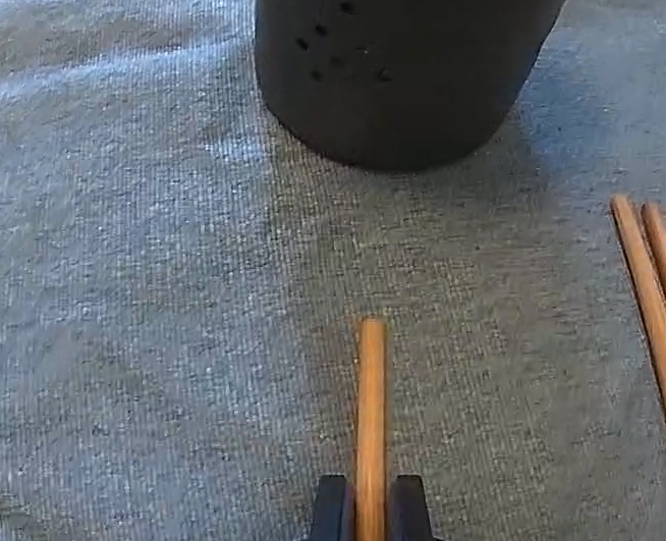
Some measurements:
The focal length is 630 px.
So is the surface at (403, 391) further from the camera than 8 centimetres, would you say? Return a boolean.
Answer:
true
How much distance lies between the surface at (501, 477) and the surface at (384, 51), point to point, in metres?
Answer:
Looks like 0.096 metres.
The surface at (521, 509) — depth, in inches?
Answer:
I'd say 5.0 inches.
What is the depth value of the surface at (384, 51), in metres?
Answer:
It's about 0.126 metres away.
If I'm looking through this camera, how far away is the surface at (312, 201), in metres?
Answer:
It's about 0.157 metres away.
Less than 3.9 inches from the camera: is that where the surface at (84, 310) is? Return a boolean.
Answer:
false
